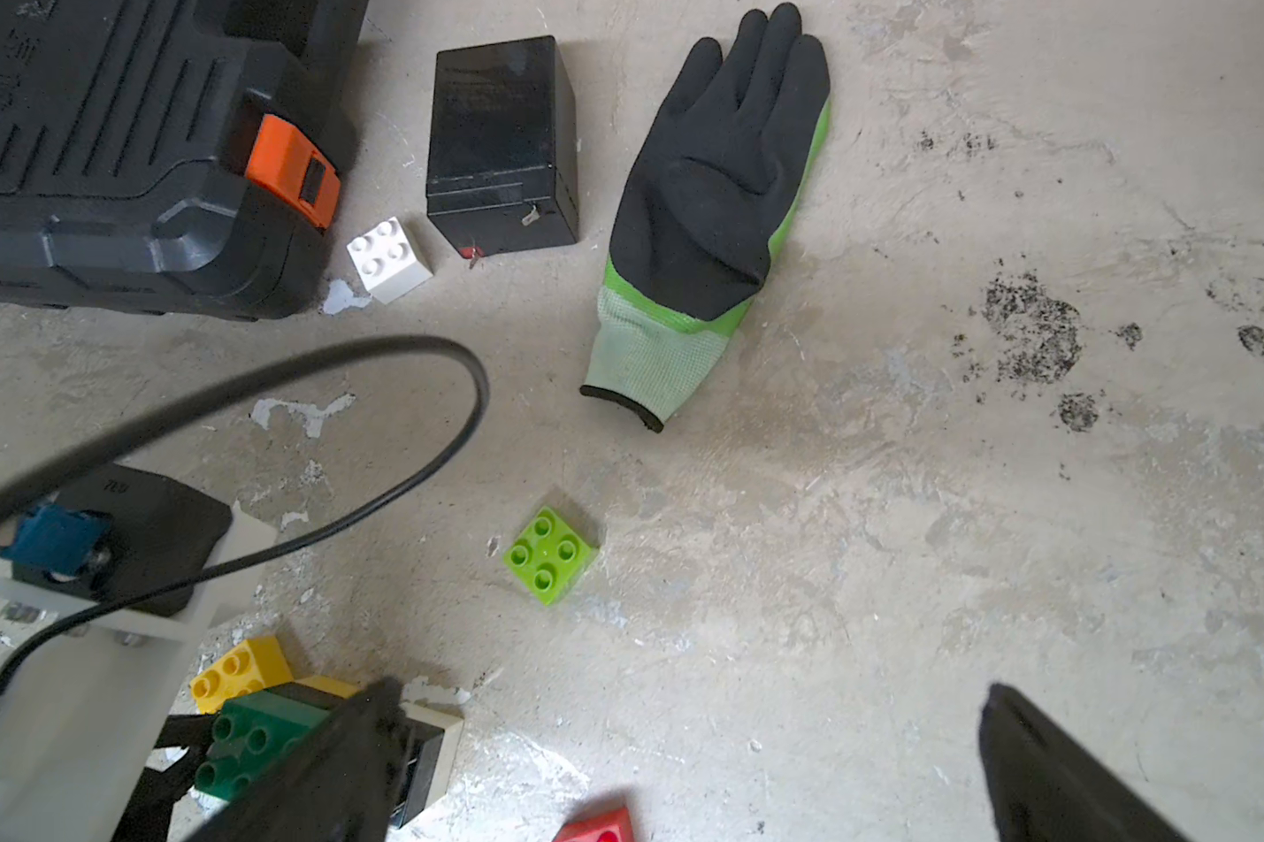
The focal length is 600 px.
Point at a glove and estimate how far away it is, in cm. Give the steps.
Location: (716, 195)
Endpoints: (616, 402), (798, 10)
Span in pixels = sqrt((798 - 616)^2 + (402 - 10)^2) = 432 px
True span ≈ 24.2 cm
Depth = focal length * true span / span in pixels = 600 * 24.2 / 432 = 33.6 cm
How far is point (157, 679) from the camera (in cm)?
16.6
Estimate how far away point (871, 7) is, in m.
0.375
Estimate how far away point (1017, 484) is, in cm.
29.1
